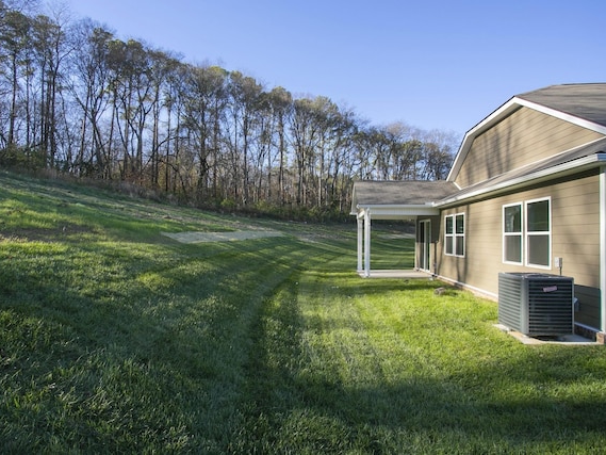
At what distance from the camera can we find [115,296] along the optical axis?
477cm

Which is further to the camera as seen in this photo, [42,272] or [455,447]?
[42,272]

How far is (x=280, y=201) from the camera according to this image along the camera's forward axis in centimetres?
3972

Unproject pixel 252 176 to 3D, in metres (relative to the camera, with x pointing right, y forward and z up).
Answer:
(-5.95, 42.64, 6.04)

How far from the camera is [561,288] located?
508 cm

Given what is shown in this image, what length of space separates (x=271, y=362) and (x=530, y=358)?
3.07 metres

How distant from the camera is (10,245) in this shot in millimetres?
5582

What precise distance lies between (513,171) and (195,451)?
27.8 ft

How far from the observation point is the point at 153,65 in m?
33.3

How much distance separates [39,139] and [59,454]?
35982mm

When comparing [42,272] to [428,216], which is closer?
[42,272]

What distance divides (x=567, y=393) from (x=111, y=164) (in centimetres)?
3768

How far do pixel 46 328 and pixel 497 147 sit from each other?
9.95m

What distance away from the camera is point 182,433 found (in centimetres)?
255

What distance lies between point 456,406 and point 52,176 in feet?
77.1

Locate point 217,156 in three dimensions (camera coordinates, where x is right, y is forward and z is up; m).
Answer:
(-8.92, 37.55, 7.45)

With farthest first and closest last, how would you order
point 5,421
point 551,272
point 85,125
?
point 85,125 > point 551,272 > point 5,421

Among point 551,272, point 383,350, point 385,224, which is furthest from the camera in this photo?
point 385,224

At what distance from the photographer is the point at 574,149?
20.8 feet

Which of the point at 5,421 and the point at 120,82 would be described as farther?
the point at 120,82

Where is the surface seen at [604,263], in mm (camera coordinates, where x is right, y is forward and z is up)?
(4013, 4966, -482)

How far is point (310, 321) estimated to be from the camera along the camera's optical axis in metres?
6.01

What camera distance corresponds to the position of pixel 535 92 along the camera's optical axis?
8557mm
